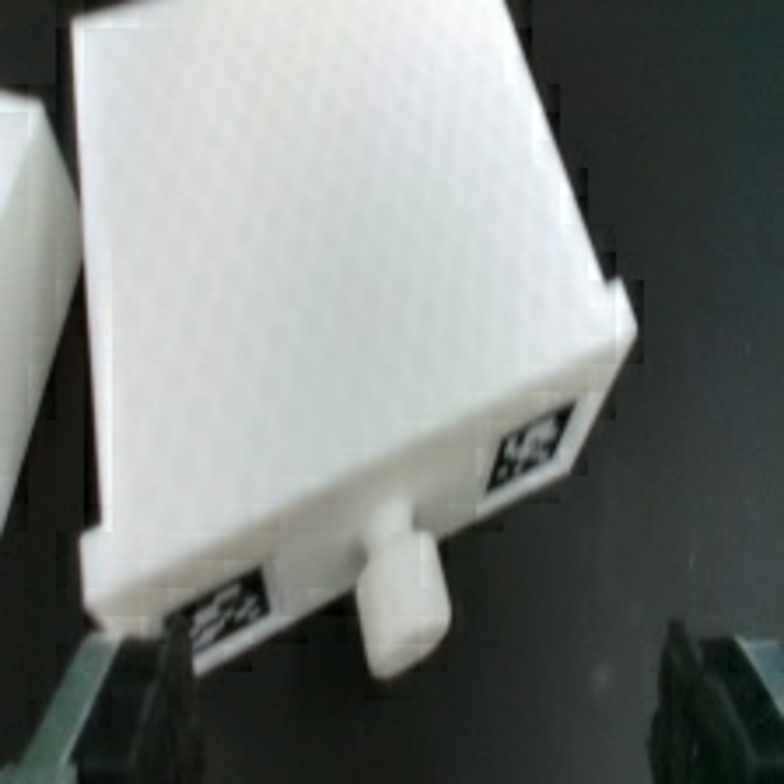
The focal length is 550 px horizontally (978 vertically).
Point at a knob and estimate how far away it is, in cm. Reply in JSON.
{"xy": [397, 596], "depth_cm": 11.8}
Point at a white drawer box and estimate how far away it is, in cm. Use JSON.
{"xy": [334, 299], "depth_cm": 11.8}
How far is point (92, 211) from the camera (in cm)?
12.0
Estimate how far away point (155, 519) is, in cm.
10.1
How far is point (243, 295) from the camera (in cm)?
11.6
